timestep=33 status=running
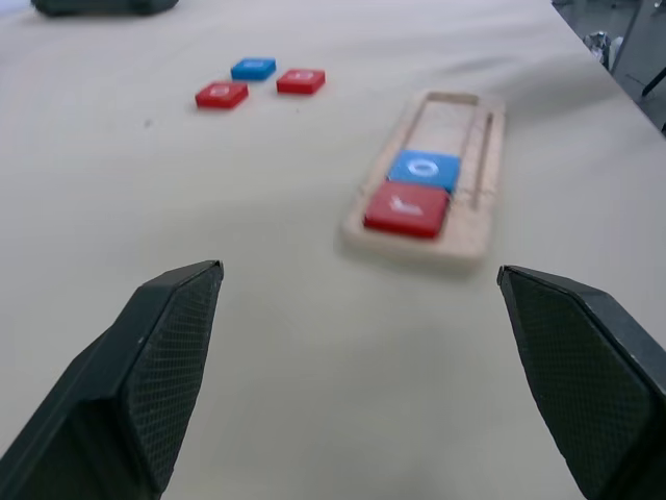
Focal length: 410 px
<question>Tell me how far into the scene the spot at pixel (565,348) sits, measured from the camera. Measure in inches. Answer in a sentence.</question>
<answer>The spot at pixel (565,348) lies at roughly 2.9 in from the camera.</answer>
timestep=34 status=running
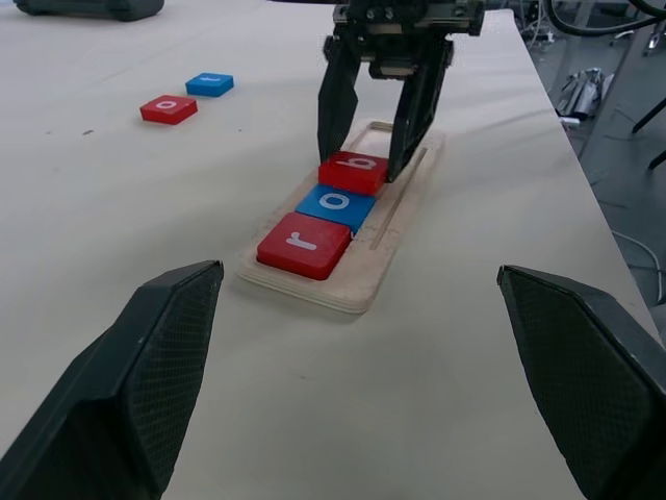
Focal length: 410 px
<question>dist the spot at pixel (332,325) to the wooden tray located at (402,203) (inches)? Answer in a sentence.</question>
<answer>The distance separating the spot at pixel (332,325) and the wooden tray located at (402,203) is roughly 2.9 in.</answer>
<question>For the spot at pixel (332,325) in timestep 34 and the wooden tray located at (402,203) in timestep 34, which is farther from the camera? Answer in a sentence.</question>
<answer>Between the wooden tray located at (402,203) in timestep 34 and the spot at pixel (332,325) in timestep 34, the one that lies farther from the camera is the wooden tray located at (402,203) in timestep 34.</answer>
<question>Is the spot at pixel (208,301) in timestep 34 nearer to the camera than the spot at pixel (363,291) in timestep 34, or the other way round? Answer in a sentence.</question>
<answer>Of the spot at pixel (363,291) in timestep 34 and the spot at pixel (208,301) in timestep 34, nearest the camera position is the spot at pixel (208,301) in timestep 34.</answer>
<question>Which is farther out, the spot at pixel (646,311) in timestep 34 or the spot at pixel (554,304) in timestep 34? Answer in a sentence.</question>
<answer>Of the spot at pixel (646,311) in timestep 34 and the spot at pixel (554,304) in timestep 34, the one with the larger depth is the spot at pixel (646,311) in timestep 34.</answer>
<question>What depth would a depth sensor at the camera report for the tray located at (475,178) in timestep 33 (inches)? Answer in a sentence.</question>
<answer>The z-distance from the camera to the tray located at (475,178) in timestep 33 is 7.2 in.</answer>
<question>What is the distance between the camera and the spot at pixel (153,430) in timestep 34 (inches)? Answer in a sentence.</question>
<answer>The spot at pixel (153,430) in timestep 34 sits 2.5 in from the camera.</answer>
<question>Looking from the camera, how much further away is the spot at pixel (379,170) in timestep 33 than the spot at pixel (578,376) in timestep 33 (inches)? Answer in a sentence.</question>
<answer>Measured from the camera, the spot at pixel (379,170) in timestep 33 sits behind the spot at pixel (578,376) in timestep 33 by 4.8 in.</answer>
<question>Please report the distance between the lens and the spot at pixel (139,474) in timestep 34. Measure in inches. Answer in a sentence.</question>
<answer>The spot at pixel (139,474) in timestep 34 sits 2.5 in from the camera.</answer>
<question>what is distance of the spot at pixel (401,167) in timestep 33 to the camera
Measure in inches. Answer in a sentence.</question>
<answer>The distance between the camera and the spot at pixel (401,167) in timestep 33 comes out to 7.3 in.</answer>
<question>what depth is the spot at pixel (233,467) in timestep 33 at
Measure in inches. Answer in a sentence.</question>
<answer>Looking through the camera, the spot at pixel (233,467) in timestep 33 is about 3.2 in away.</answer>
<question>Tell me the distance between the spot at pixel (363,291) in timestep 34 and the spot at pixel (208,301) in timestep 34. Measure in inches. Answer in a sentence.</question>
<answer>distance from the spot at pixel (363,291) in timestep 34 to the spot at pixel (208,301) in timestep 34 is roughly 2.6 in</answer>
